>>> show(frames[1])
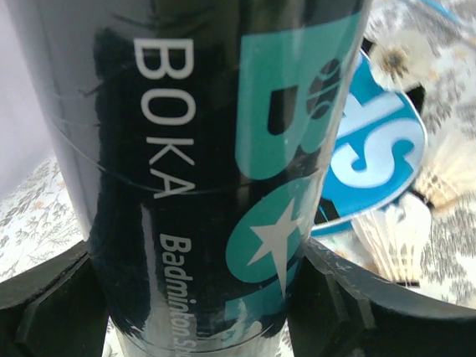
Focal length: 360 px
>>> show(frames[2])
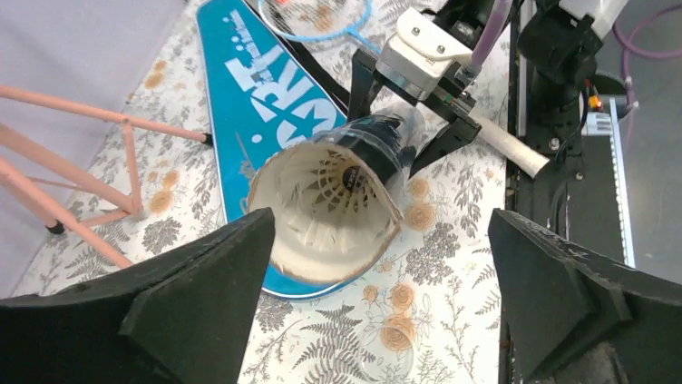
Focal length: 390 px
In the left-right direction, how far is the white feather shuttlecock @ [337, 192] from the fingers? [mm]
22 millimeters to the left or so.

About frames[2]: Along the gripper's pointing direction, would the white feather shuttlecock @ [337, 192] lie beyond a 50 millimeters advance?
Nope.

